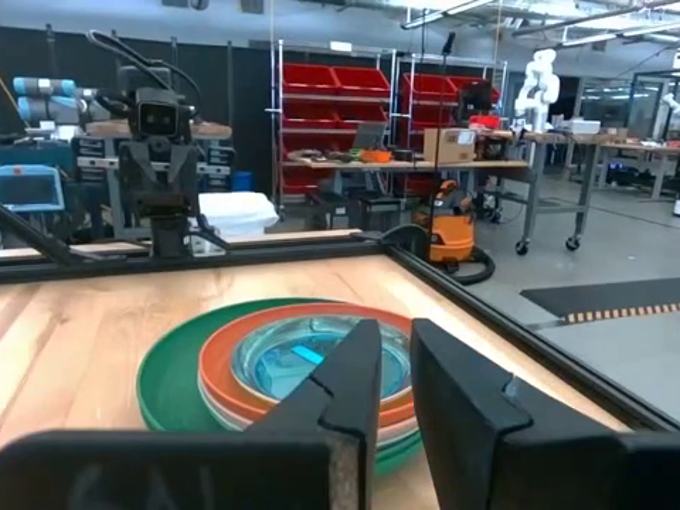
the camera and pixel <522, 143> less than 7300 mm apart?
Yes
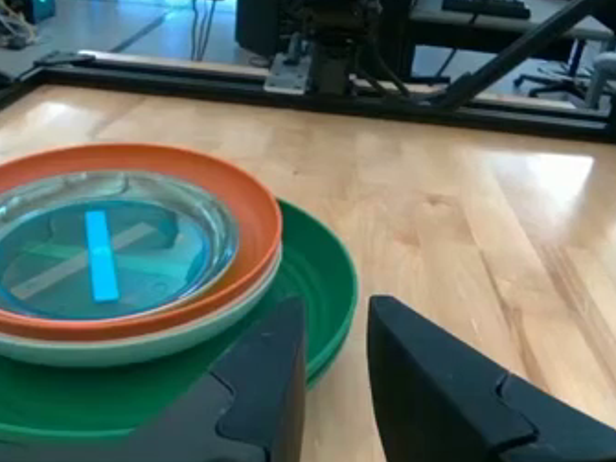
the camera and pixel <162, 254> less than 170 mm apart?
No
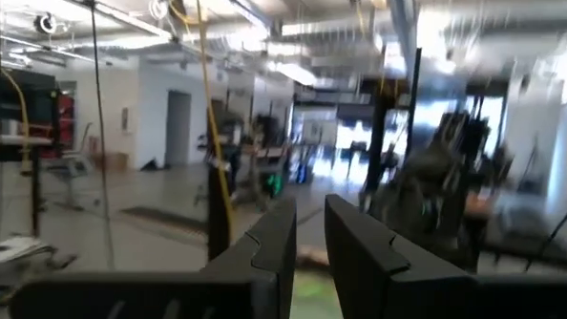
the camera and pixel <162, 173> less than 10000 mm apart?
Yes
